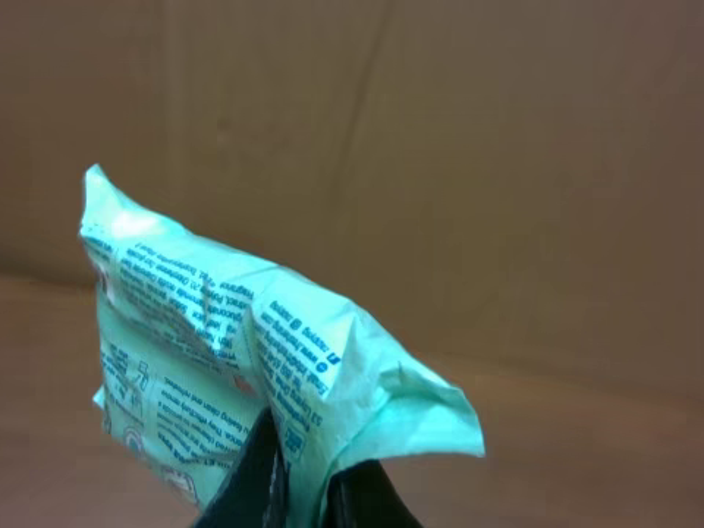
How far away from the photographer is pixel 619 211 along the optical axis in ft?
1.394

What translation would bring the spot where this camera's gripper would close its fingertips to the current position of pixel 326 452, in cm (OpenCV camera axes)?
(0.5, -0.6, -2.4)

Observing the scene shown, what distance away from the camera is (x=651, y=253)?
45.7 cm

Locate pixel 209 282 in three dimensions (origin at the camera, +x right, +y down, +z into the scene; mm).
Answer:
(-29, 4, 92)

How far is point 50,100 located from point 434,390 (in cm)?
41.1

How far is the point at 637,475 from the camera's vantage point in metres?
0.505

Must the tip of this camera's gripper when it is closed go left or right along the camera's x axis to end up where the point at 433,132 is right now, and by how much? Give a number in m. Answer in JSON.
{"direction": "right", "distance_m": 0.072}

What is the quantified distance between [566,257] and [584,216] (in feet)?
0.164

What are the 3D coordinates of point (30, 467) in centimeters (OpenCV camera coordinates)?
(-26.7, 16.9, 36.8)

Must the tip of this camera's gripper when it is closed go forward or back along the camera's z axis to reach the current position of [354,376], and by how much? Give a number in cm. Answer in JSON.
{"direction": "back", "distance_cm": 2.0}

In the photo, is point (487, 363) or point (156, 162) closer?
point (156, 162)

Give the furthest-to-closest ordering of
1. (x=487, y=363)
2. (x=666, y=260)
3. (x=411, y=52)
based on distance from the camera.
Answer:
(x=487, y=363) → (x=666, y=260) → (x=411, y=52)

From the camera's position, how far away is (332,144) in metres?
0.386

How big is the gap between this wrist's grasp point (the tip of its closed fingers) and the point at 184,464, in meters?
0.032

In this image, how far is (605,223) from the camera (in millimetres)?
435

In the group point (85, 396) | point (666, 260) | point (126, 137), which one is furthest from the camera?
point (666, 260)

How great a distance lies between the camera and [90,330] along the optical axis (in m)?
0.462

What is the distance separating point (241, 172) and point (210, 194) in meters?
0.041

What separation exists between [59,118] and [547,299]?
0.490m

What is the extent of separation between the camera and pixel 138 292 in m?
0.100

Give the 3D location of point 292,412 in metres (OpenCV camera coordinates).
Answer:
(-0.010, 0.024, 0.075)

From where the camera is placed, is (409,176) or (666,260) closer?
(409,176)

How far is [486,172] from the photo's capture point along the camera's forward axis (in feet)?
1.315

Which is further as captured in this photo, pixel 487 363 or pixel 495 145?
pixel 487 363

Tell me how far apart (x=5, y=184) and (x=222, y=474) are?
0.463 meters

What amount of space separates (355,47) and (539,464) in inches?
16.64

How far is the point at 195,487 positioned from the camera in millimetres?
103
